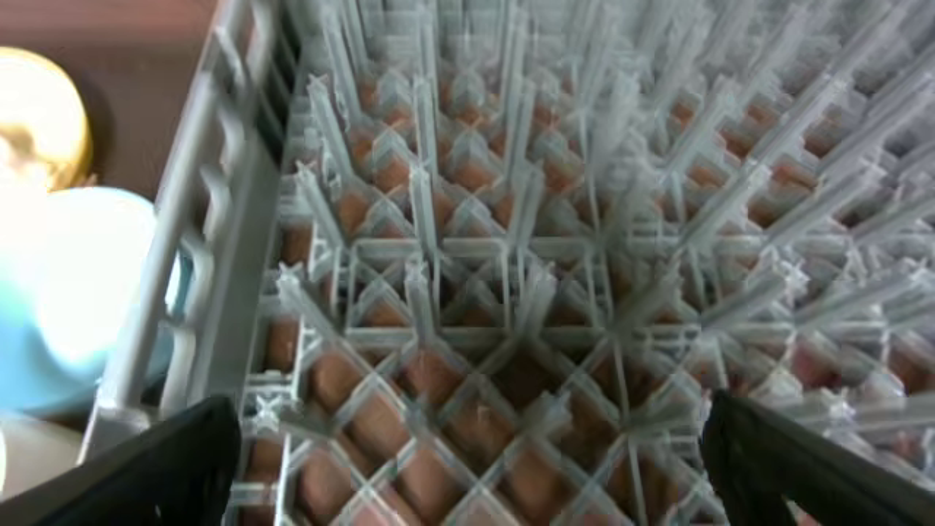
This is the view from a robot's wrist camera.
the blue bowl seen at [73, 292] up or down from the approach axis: down
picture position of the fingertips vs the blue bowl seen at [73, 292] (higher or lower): lower
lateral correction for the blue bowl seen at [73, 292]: left
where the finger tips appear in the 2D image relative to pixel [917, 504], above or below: above
